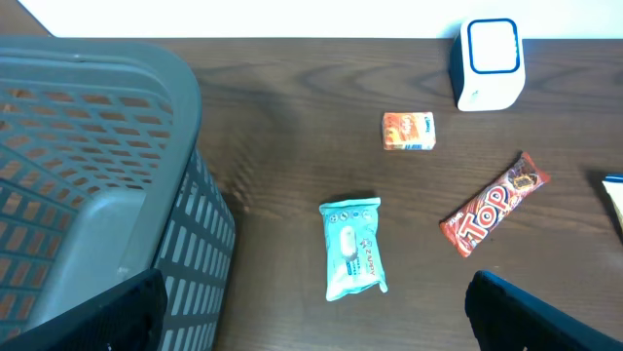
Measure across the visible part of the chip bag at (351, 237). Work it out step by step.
Actual span ≈ 12.1 cm
Edge pixels: (349, 200), (356, 293)
Span in pixels = √((356 − 349)² + (293 − 200)²) = 93 px
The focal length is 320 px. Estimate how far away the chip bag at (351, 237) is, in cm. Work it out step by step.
Depth = focal length × actual span ÷ span in pixels = 320 × 12.1 ÷ 93 = 41.6 cm
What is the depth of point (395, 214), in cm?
45.2
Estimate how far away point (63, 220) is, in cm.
43.5
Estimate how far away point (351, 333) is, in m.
0.395
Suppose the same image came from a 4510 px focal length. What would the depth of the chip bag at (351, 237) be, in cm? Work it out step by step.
Depth = focal length × actual span ÷ span in pixels = 4510 × 12.1 ÷ 93 = 586.8 cm
